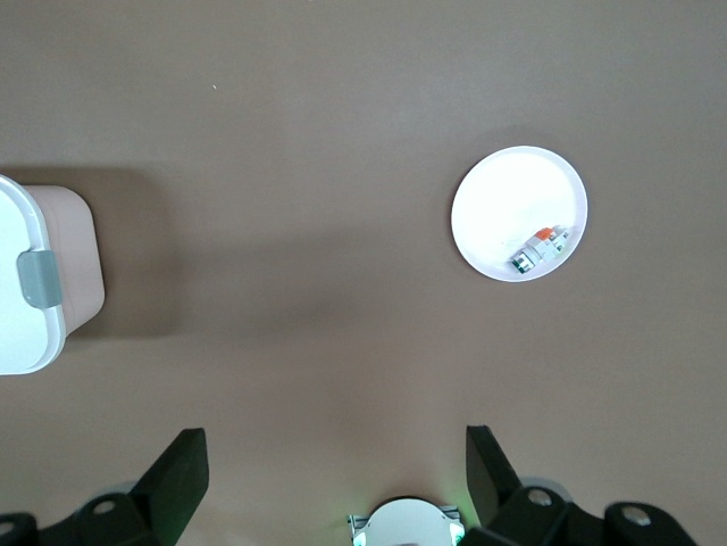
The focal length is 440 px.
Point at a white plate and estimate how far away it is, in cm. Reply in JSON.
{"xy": [524, 190], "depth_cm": 60.3}
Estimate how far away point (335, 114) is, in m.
0.586
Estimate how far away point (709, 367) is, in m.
0.667
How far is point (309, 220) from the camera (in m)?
0.621
